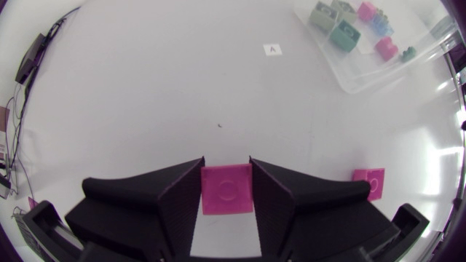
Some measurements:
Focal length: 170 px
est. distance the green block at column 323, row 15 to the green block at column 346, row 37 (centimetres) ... 3.7
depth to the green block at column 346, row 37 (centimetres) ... 13.5
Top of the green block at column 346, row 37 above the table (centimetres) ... 2.4
